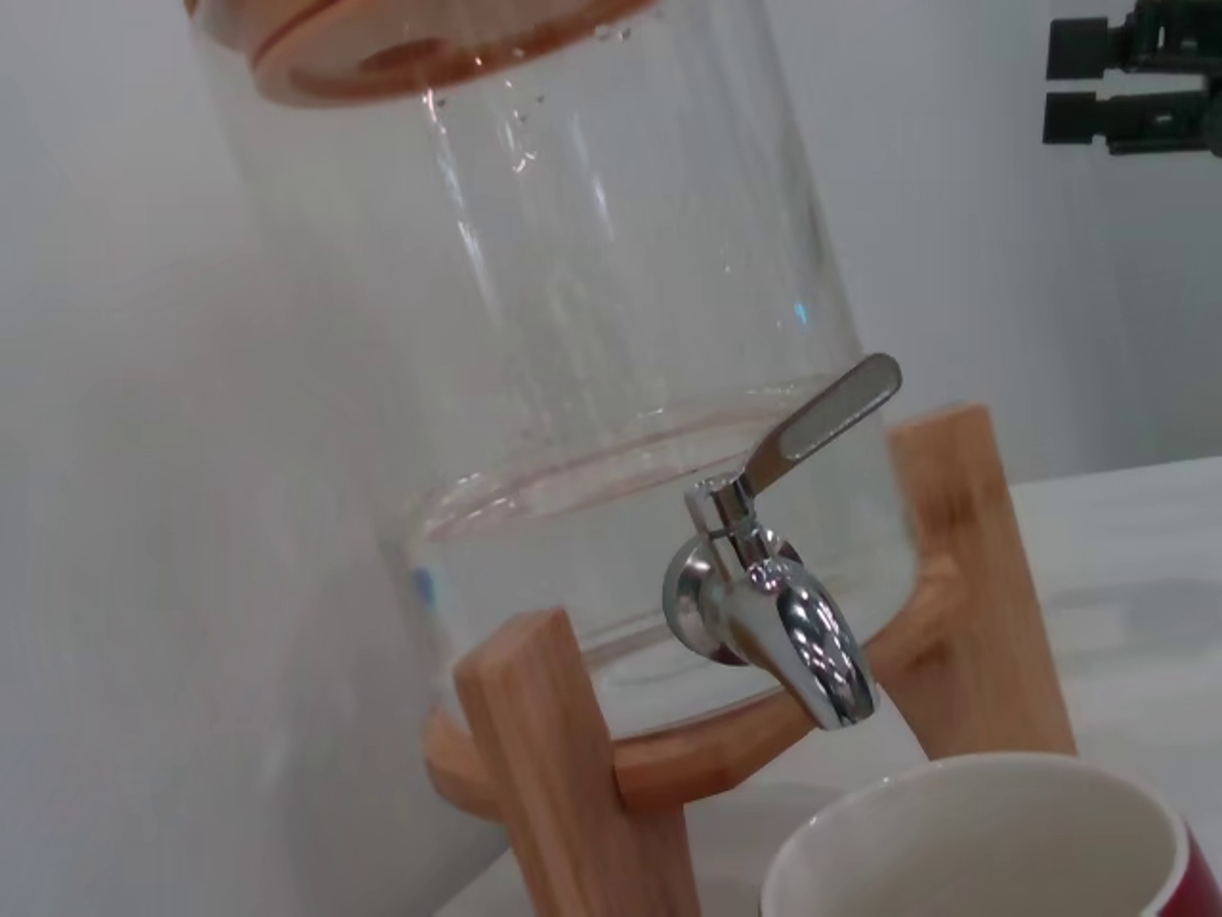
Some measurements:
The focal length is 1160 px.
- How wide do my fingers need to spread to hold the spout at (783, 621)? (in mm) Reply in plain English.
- In reality, the spout at (783, 621) is 19 mm wide.
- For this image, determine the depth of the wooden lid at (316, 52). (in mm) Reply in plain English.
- The distance between the lens and the wooden lid at (316, 52) is 283 mm.
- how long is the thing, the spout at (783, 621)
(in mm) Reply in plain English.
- At its longest, the spout at (783, 621) measures roughly 37 mm.
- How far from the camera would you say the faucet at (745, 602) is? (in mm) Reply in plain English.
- The faucet at (745, 602) lies at roughly 246 mm from the camera.
